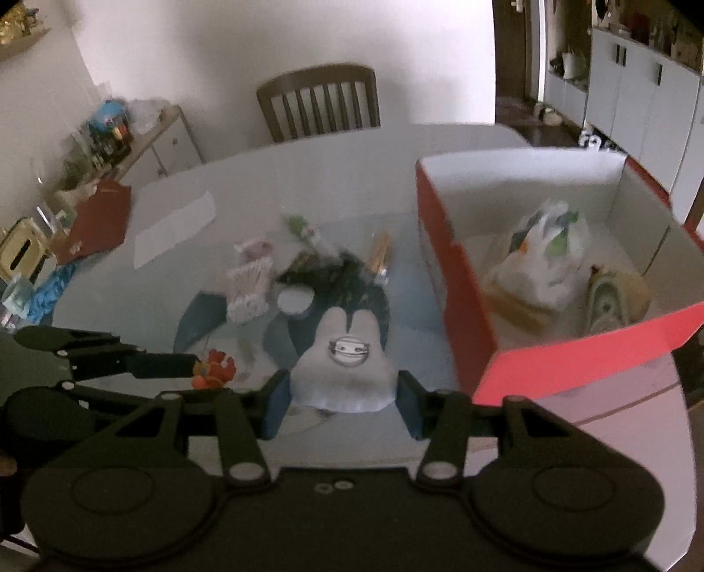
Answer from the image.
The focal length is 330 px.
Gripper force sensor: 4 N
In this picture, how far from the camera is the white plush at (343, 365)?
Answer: 136 mm
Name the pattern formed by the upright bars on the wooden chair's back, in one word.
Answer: slats
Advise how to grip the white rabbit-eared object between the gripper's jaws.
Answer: Close the jaws gently on both sides so it is held without being squashed.
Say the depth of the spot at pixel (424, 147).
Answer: 510 mm
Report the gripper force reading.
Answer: 4 N
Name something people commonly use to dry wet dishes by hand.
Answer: a tea towel
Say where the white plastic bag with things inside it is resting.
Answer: inside the red and white box
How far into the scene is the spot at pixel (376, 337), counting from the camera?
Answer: 152 mm
